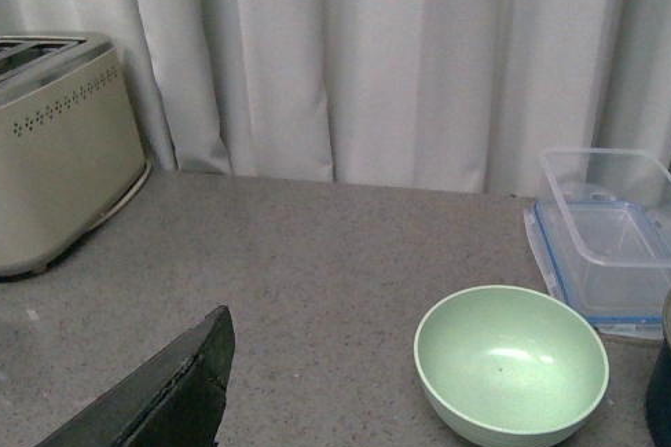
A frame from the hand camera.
**Question:** What's the actual width across the green bowl?
(A) 13 cm
(B) 7 cm
(C) 4 cm
**Answer:** (A) 13 cm

